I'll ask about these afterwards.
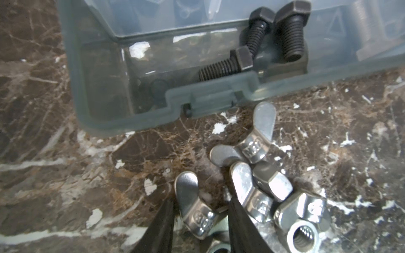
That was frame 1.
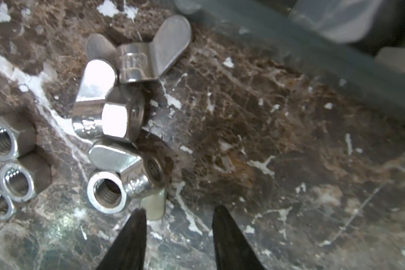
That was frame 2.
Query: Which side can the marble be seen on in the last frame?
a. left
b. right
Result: b
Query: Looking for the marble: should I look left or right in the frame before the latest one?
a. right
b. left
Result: b
